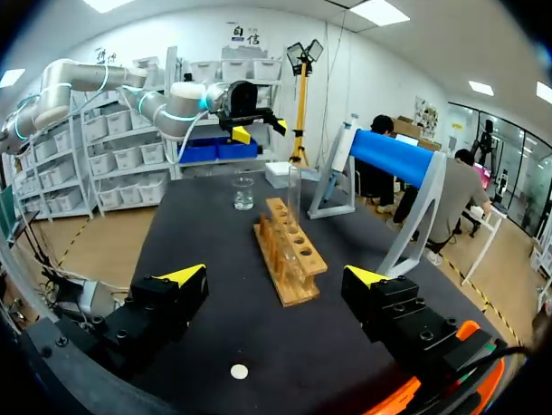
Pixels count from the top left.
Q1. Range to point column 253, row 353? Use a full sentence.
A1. From the lens, point column 253, row 353 is about 21.9 centimeters away.

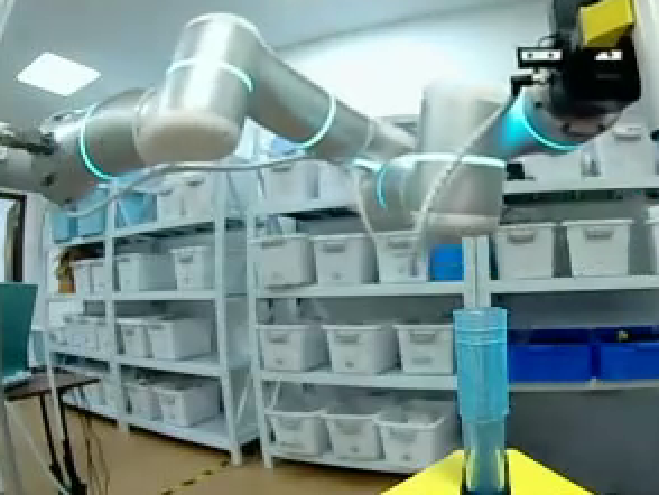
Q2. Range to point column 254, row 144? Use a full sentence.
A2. From the lens, point column 254, row 144 is about 255.5 centimeters away.

